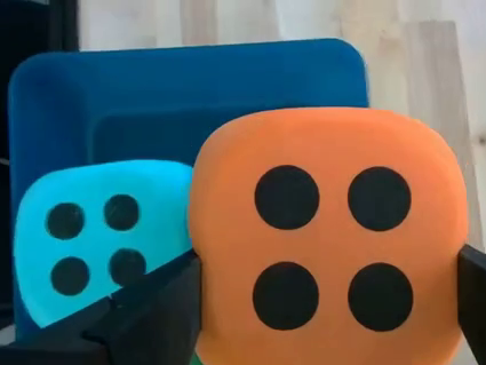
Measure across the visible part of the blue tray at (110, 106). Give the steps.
Physical size ≈ 17.9 cm
Opposite edges: (10, 141), (342, 41)
Size in the image = √((342 − 10)² + (141 − 41)²) = 347 px
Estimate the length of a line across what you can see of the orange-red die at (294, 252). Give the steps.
Physical size ≈ 6.8 cm
Opposite edges: (197, 252), (456, 252)
Size in the image = 456 − 197 = 259 px
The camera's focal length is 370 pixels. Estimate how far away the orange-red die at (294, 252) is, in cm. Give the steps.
Distance = focal length × physical size / size in the image = 370 × 6.8 / 259 = 9.7 cm
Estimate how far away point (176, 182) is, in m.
0.179
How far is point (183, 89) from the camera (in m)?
0.237
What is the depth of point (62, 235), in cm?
16.7
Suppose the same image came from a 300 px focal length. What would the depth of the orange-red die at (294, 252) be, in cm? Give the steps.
Distance = focal length × physical size / size in the image = 300 × 6.8 / 259 = 7.9 cm
